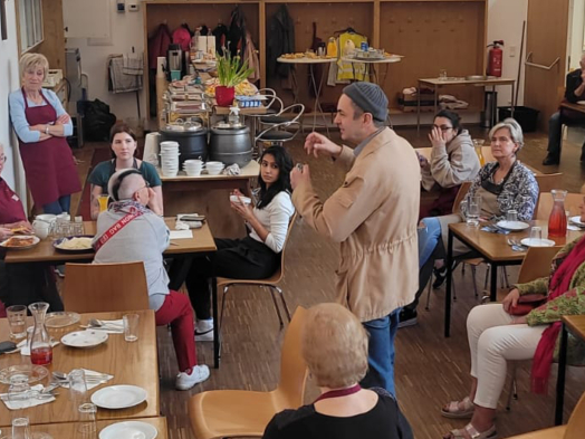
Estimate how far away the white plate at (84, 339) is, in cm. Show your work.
Edges: (61, 342), (108, 335)
True size ~ 18.8 cm
Apparent size = sqrt((108 - 61)**2 + (342 - 335)**2) = 48 px
Focal length ~ 1000 px
Depth = focal length * true size / apparent size = 1000 * 18.8 / 48 = 391.7 cm
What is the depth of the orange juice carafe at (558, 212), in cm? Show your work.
Edges: (558, 189), (557, 239)
True size ~ 28.4 cm
Apparent size = sqrt((558 - 557)**2 + (239 - 189)**2) = 50 px
Depth = focal length * true size / apparent size = 1000 * 28.4 / 50 = 568.0 cm
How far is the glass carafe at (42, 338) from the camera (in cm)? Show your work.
Edges: (40, 302), (40, 366)
True size ~ 23.4 cm
Apparent size = 366 - 302 = 64 px
Depth = focal length * true size / apparent size = 1000 * 23.4 / 64 = 365.6 cm
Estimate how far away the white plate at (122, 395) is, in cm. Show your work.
Edges: (90, 397), (148, 397)
True size ~ 19.7 cm
Apparent size = 148 - 90 = 58 px
Depth = focal length * true size / apparent size = 1000 * 19.7 / 58 = 339.7 cm
